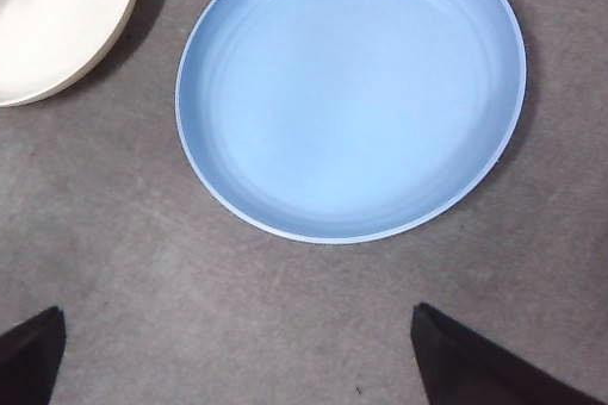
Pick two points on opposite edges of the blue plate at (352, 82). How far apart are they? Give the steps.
Actual size ≈ 19.9 cm
Edges: (177, 85), (525, 85)
Apparent size = 525 - 177 = 348 px
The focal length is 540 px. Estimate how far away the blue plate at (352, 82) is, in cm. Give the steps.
Depth = focal length * actual size / apparent size = 540 * 19.9 / 348 = 30.9 cm
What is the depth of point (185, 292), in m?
0.33
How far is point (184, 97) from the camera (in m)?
0.34
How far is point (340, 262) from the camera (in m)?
0.31
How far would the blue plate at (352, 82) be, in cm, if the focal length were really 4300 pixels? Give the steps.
Depth = focal length * actual size / apparent size = 4300 * 19.9 / 348 = 245.9 cm
